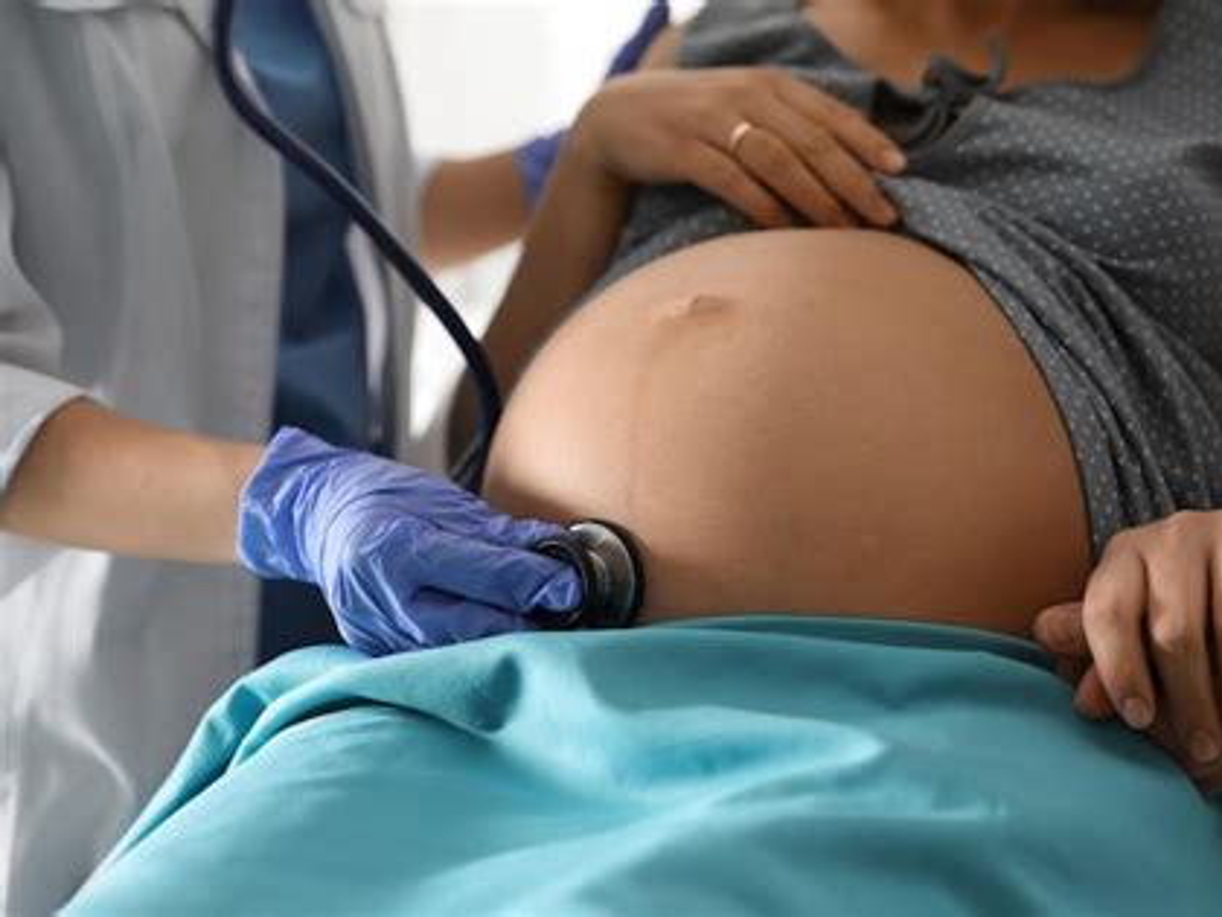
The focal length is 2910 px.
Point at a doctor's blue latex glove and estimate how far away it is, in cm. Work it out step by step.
Position in the image: (394, 548)
Edges: (242, 493), (571, 606)
Span in the image = sqrt((571 - 242)^2 + (606 - 493)^2) = 348 px
Physical span ≈ 14.6 cm
Depth = focal length * physical span / span in the image = 2910 * 14.6 / 348 = 122.1 cm
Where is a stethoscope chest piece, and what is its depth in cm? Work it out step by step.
Position in the image: (597, 574)
Edges: (594, 519), (600, 627)
Span in the image = sqrt((600 - 594)^2 + (627 - 519)^2) = 108 px
Physical span ≈ 4.6 cm
Depth = focal length * physical span / span in the image = 2910 * 4.6 / 108 = 123.9 cm
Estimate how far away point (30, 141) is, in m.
1.407
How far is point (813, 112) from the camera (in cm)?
143.8
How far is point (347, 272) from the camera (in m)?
1.606
